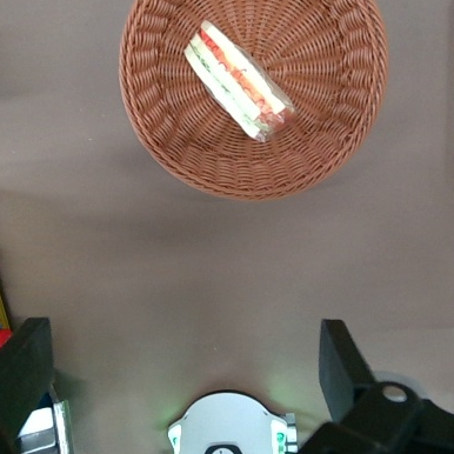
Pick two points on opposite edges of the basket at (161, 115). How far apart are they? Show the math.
Physical span ≈ 29.1 cm
Edges: (119, 62), (387, 62)
Apparent span = 387 - 119 = 268 px
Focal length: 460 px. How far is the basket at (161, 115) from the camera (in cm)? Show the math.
Depth = focal length * physical span / apparent span = 460 * 29.1 / 268 = 49.9 cm
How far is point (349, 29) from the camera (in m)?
0.508
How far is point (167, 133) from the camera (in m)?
0.550
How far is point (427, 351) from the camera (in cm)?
67.2
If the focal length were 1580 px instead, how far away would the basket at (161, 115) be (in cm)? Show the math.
Depth = focal length * physical span / apparent span = 1580 * 29.1 / 268 = 171.6 cm
